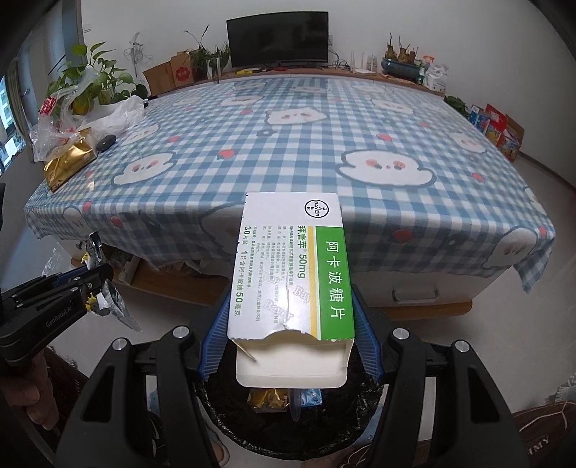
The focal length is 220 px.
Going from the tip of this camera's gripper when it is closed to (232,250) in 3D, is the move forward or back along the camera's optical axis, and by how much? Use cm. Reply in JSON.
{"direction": "forward", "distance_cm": 11.8}

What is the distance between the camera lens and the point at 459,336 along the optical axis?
0.49 meters

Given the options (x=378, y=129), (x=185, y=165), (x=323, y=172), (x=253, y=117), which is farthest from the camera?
(x=253, y=117)

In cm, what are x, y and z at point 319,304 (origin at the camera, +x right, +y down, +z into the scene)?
(1.2, 3.2, 10.0)

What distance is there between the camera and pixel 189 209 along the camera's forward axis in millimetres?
205

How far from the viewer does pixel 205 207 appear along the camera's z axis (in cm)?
20.3

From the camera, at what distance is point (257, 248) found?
118mm

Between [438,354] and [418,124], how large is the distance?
1.358 feet

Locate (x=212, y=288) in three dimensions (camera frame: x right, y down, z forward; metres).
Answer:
(-0.183, 0.121, 0.466)

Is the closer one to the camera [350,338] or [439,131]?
[350,338]

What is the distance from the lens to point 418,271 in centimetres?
24.4

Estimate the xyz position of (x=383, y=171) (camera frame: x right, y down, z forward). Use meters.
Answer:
(0.101, -0.071, 0.230)

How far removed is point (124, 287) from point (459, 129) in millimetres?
1126

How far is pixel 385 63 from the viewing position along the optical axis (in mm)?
1147

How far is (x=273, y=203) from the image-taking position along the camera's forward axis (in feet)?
0.45

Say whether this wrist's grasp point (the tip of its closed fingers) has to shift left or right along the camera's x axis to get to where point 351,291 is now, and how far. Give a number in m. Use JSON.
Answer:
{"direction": "right", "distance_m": 0.027}

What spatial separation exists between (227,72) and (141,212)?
170.8 centimetres

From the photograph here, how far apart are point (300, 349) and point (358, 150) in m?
0.24

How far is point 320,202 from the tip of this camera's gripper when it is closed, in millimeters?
59

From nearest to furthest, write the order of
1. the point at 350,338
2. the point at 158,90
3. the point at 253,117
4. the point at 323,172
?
the point at 350,338, the point at 323,172, the point at 253,117, the point at 158,90

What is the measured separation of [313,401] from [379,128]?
1.838ft

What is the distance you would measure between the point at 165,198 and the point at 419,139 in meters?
0.37

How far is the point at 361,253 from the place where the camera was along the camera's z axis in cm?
22.6

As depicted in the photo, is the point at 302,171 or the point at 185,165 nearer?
the point at 302,171

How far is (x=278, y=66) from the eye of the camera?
129.9 centimetres

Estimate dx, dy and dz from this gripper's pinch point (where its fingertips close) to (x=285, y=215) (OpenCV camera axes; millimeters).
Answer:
(-6, -48, 2)
